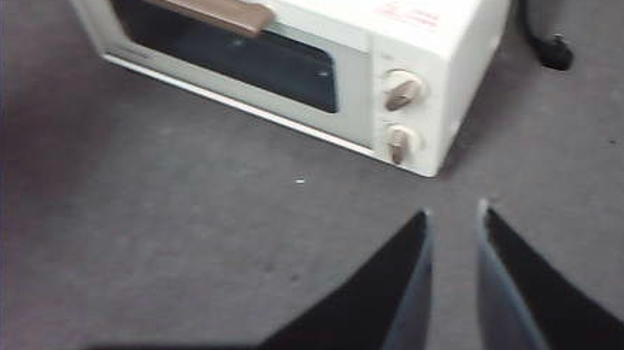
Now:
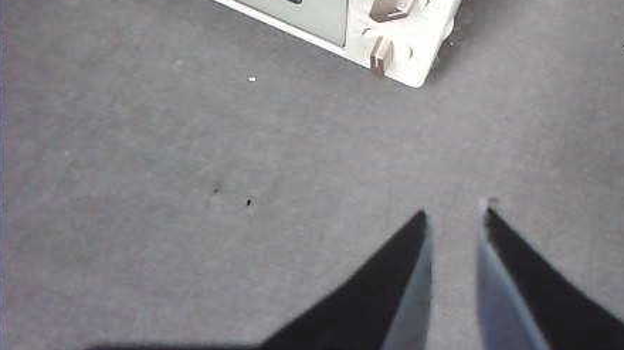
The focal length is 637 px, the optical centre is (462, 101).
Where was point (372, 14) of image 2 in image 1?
[386, 106]
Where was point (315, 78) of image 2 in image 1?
[350, 178]
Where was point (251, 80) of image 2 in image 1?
[300, 182]
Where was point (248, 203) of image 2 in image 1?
[293, 278]
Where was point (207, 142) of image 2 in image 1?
[264, 231]
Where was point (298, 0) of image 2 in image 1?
[335, 110]
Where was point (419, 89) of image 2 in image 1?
[434, 181]
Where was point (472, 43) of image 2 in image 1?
[479, 146]
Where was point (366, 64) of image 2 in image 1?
[389, 158]
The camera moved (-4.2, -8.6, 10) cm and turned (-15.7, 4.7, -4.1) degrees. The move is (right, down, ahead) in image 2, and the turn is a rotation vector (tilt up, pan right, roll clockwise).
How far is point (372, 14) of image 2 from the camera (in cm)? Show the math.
Match in image 1: (386, 106)
Lens distortion: small
Without the rotation = (386, 106) rotated by (15.7, -4.7, 4.1) degrees = (334, -82)
Shift in y = -82 - 14 = -96 px
Pixels from centre = -82 - 101 = -183 px
Depth = (focal length × move down - pixels from centre × move ahead) / shift = (637 × (-8.6) - (-183) × 10) / (-96) = (-5478.2 - (-1830)) / (-96) = -3648.2 / (-96) = 38.0 cm
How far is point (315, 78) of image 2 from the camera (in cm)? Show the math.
Match in image 1: (350, 178)
Lens distortion: small
Without the rotation = (350, 178) rotated by (15.7, -4.7, 4.1) degrees = (295, -8)
Shift in y = -8 - 78 = -86 px
Pixels from centre = -8 - 101 = -109 px
Depth = (focal length × move down - pixels from centre × move ahead) / shift = (637 × (-8.6) - (-109) × 10) / (-86) = (-5478.2 - (-1090)) / (-86) = -4388.2 / (-86) = 51.0 cm
